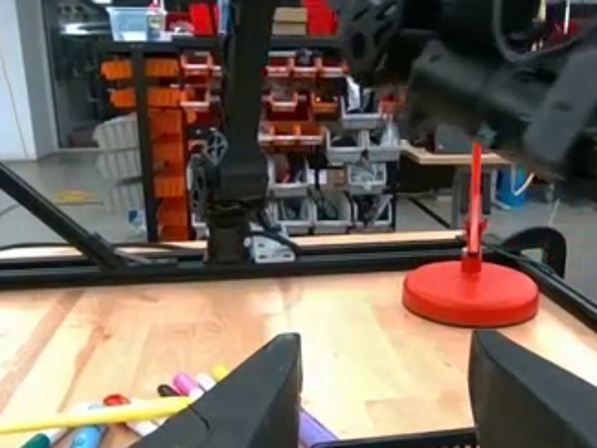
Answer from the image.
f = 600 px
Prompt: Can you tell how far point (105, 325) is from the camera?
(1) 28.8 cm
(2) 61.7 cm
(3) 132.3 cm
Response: 2

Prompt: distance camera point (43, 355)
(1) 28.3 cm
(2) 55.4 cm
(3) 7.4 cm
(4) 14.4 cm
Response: 2

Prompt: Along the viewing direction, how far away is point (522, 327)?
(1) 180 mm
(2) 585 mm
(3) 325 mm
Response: 2

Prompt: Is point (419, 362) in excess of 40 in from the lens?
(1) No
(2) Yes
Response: 1

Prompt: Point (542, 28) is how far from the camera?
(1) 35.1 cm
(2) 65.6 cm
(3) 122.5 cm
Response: 1

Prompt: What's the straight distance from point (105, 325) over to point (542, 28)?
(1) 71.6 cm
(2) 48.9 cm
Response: 2

